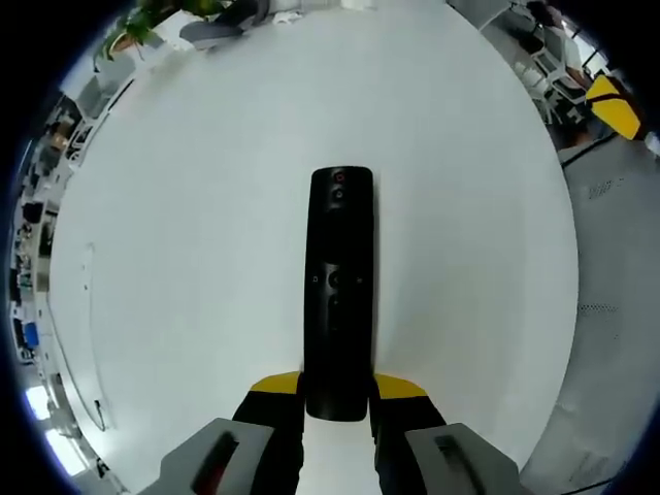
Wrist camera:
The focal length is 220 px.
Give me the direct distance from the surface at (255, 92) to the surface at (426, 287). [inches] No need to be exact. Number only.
9
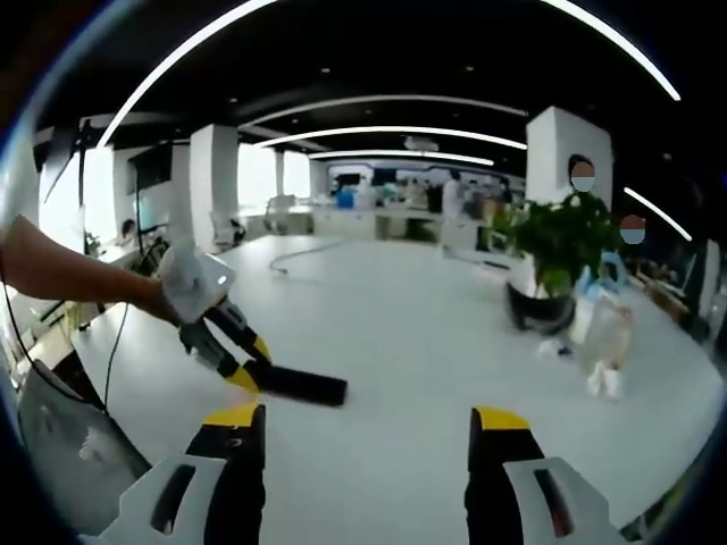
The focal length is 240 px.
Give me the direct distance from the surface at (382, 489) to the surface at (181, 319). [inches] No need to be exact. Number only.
10
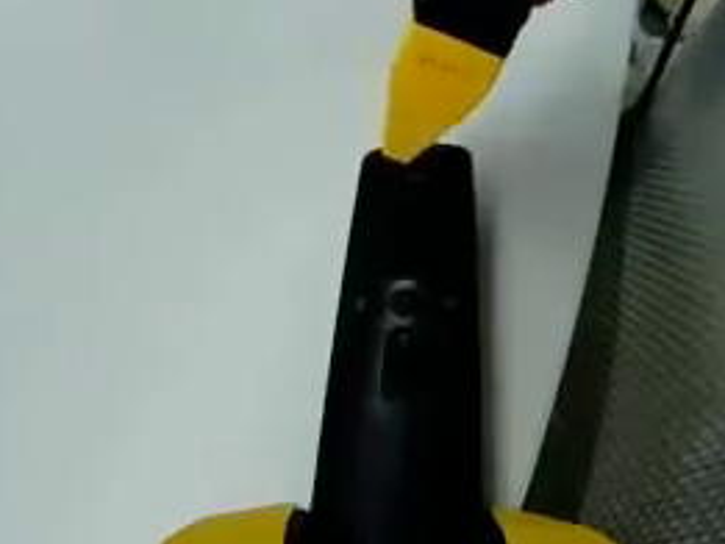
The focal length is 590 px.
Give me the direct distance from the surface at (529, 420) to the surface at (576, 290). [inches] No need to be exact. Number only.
2
